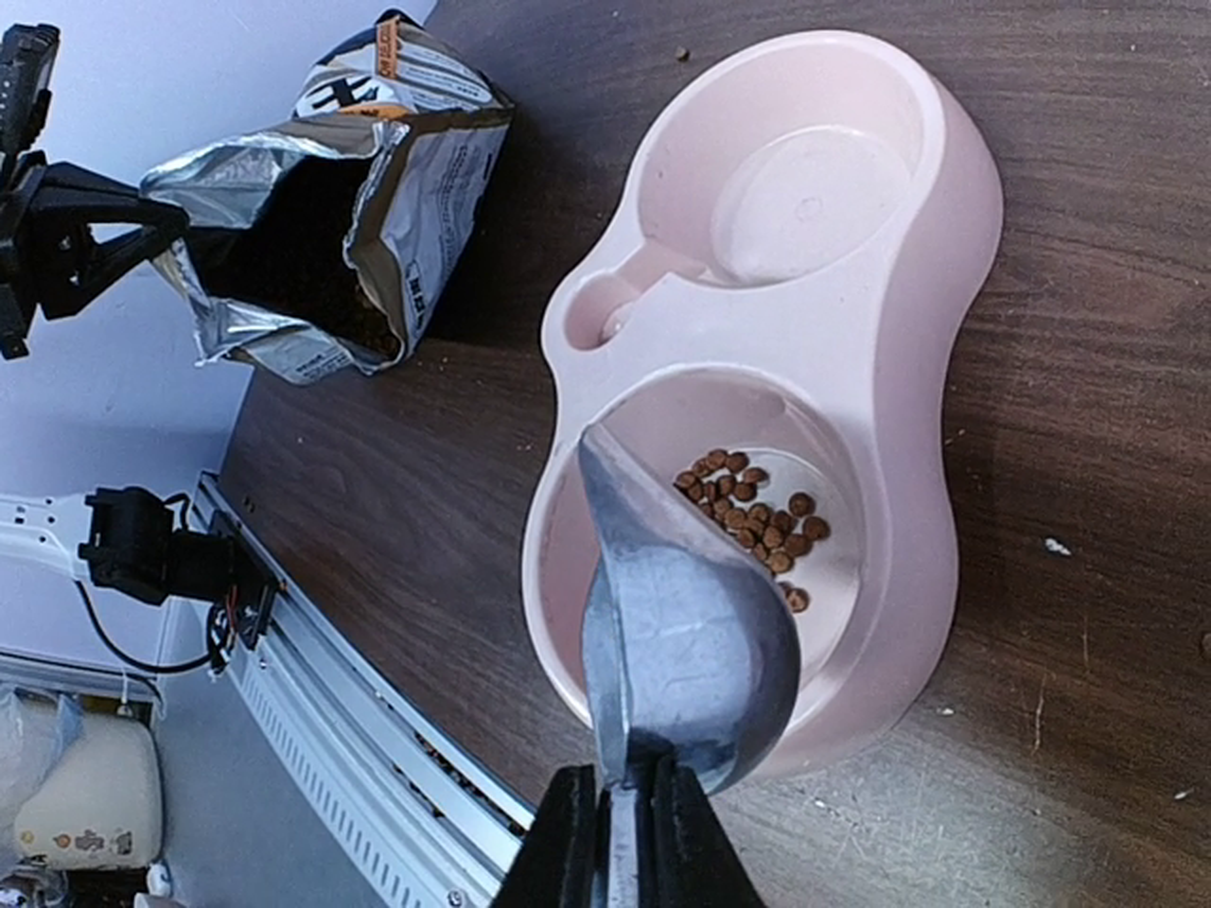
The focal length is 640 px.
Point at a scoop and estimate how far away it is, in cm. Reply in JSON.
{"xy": [691, 642], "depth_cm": 9.7}
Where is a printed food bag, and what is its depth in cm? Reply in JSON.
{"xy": [398, 137], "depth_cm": 24.0}
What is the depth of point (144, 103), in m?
0.51
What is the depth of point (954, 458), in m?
0.20
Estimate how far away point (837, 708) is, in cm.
16.1
